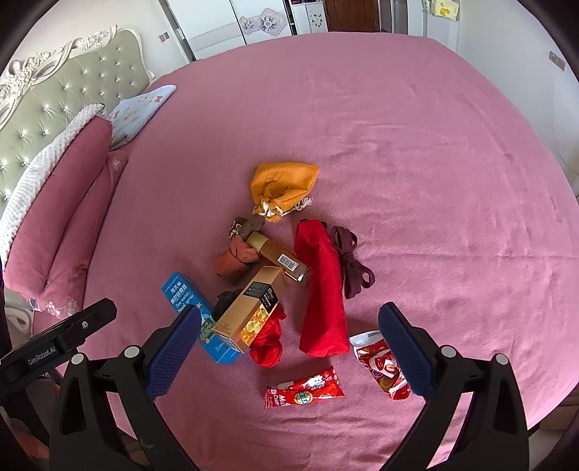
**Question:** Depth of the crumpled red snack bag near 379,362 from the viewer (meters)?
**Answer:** 0.221 meters

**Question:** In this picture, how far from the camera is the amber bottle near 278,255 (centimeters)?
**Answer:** 32.1 centimeters

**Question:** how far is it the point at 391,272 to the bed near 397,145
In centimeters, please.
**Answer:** 27.8 centimeters

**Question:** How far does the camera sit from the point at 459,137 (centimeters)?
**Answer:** 37.1 centimeters

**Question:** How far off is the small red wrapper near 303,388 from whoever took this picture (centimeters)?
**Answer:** 24.2 centimeters

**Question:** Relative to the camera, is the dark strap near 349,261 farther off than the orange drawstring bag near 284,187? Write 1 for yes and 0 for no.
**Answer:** 0

